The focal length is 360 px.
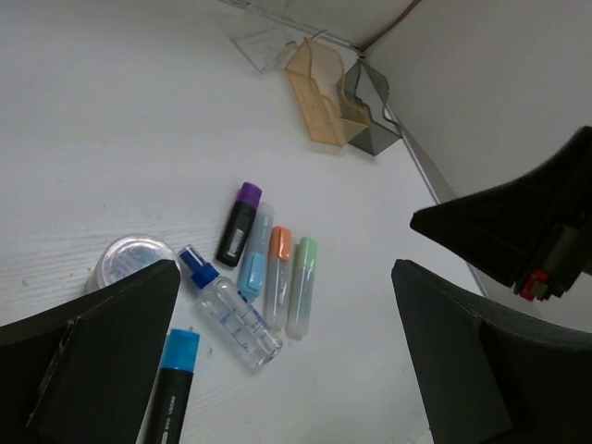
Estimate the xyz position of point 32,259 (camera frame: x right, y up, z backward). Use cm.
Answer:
(-20.2, -2.4, -27.2)

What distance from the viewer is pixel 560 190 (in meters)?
0.205

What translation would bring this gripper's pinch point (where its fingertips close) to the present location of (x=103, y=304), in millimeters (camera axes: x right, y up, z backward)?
(-46, -4, 54)

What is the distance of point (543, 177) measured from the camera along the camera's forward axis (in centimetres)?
20.9

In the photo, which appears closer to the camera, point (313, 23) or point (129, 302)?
point (129, 302)

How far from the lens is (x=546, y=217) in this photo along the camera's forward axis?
211 millimetres

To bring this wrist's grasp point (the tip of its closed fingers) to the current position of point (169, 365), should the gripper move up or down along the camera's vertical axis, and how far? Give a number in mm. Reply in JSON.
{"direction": "down", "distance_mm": 94}

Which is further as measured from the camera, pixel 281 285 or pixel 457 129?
pixel 457 129

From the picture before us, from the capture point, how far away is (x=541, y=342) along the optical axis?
2.44 inches

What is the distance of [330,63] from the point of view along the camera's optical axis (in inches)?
24.61

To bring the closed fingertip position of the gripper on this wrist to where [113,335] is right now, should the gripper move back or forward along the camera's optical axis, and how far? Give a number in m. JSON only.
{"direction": "back", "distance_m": 0.051}

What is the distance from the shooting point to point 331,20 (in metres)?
0.784

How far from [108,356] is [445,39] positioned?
891mm

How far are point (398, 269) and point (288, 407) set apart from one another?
259 millimetres

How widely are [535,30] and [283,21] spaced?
0.471 m

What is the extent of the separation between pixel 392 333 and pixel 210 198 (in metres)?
0.295

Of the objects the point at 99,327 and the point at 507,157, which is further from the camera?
the point at 507,157

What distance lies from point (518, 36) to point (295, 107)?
471 millimetres

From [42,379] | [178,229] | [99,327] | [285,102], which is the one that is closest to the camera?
[42,379]

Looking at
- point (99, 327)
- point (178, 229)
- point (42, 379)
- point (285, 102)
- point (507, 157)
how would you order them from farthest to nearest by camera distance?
point (507, 157) > point (285, 102) > point (178, 229) > point (99, 327) > point (42, 379)

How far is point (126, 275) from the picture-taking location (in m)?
0.265

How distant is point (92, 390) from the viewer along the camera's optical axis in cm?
8.9

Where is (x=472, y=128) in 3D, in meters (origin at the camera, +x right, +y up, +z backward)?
(0.365, 0.208, -0.755)

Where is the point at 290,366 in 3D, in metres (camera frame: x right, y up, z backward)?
(-0.008, -0.142, -0.367)

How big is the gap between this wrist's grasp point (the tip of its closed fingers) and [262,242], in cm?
25.2

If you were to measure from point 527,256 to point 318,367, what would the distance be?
246 millimetres

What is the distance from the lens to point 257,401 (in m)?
0.330
